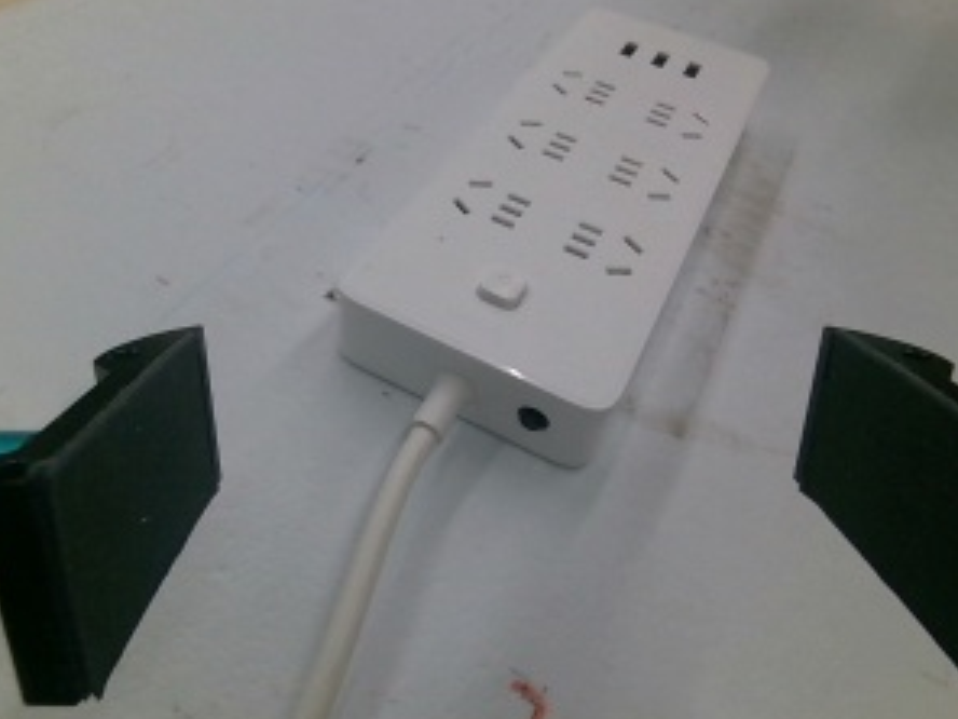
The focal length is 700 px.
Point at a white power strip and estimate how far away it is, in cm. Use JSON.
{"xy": [506, 289], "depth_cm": 19.9}
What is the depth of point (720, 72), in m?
0.31
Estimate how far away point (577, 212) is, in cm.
23.6
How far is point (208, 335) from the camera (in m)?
0.22
